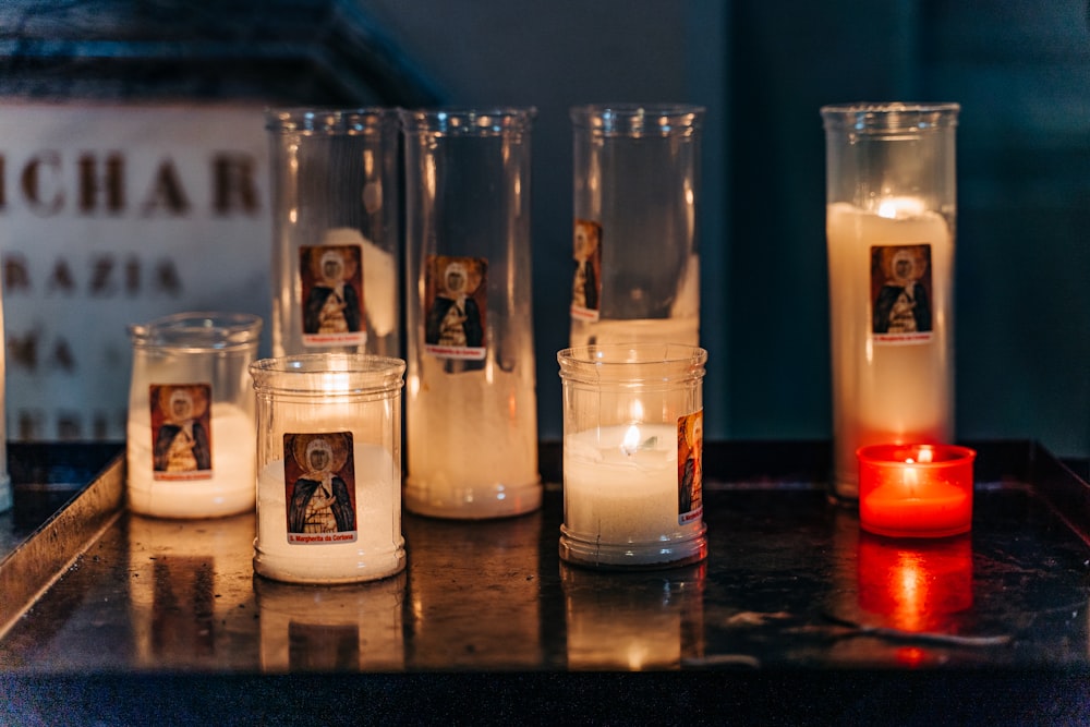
Prompt: need width of the small glass jar at pixel x=329, y=469
(Unit: centimetres)
Response: 6.0 cm.

Prompt: Edge to edge, how wide is the red votive candle (centimetres)?
Response: 5.0 cm.

Prompt: Verify: width of the clear glass cylinder at pixel x=471, y=315 > 9 cm? True or false?
Response: False.

Prompt: Length of the clear glass cylinder at pixel x=471, y=315 (centimetres)?
Response: 18.8 cm.

Prompt: What is the true length of the candle jar lip at pixel x=326, y=367, not its size in pixels (centimetres)?
Response: 6.5 cm.

